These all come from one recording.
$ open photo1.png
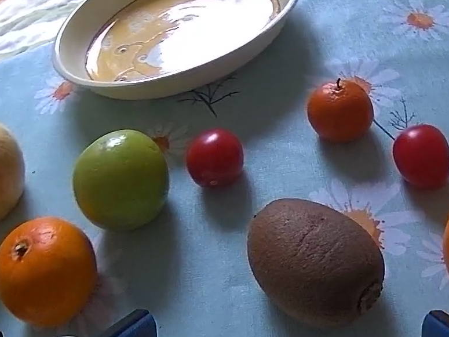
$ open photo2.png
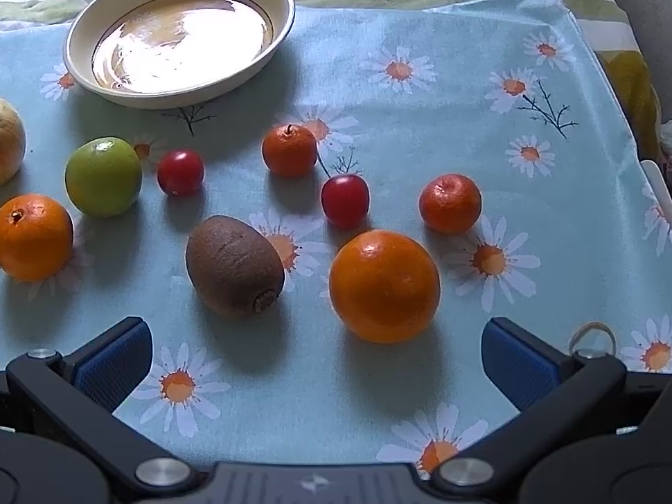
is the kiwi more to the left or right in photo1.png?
right
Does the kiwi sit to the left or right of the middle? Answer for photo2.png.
left
